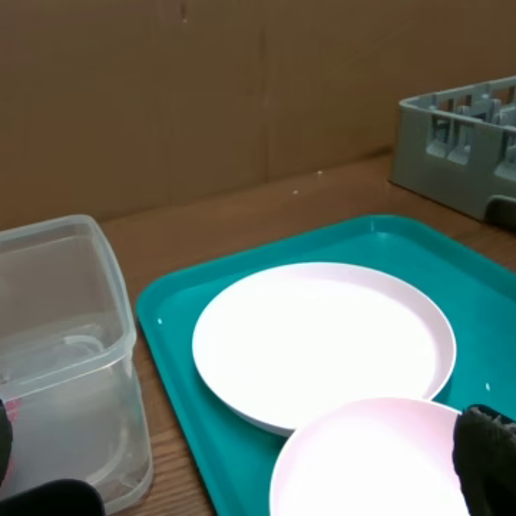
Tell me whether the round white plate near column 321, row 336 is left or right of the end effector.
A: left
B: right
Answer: B
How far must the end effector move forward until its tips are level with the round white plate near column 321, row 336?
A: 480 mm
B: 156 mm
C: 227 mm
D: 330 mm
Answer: C
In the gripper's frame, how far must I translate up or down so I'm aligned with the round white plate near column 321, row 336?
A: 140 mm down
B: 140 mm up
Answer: A
